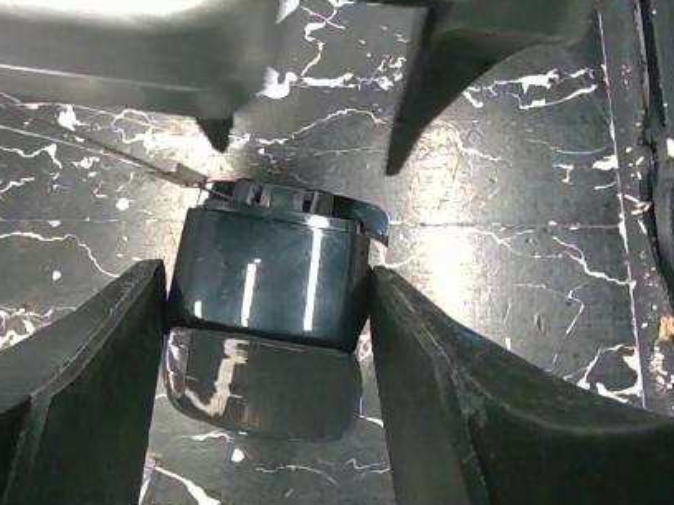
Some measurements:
(1) Looking at this photo, what's the depth of the small black glossy rounded box seen at x=255, y=304 in cm? A rough figure will do. Number only.
Solution: 13
(2) How far is the small black glossy rounded box seen at x=255, y=304 from the point at x=204, y=5 in cm? A rough figure will do. Number only.
Solution: 8
(3) How far back from the lens is the point at x=98, y=217 in cm? A rough figure will do. Number only.
Solution: 32
(4) What is the distance between the point at x=185, y=269 and the point at x=98, y=217, measured point to point in cm? A rough figure will do. Number only.
Solution: 21
(5) In this image, is the point at x=288, y=240 over 25 centimetres away from the camera? Return a boolean.
Solution: False
(6) In this picture, how far from the camera is the point at x=185, y=269 in cm? A rough figure will do. Number only.
Solution: 13
(7) How far into the scene is the point at x=554, y=314, counting from the camera in cm? A rough figure will do. Number only.
Solution: 34
(8) closer to camera: the point at x=204, y=5 or the point at x=52, y=169?
Solution: point at x=204, y=5
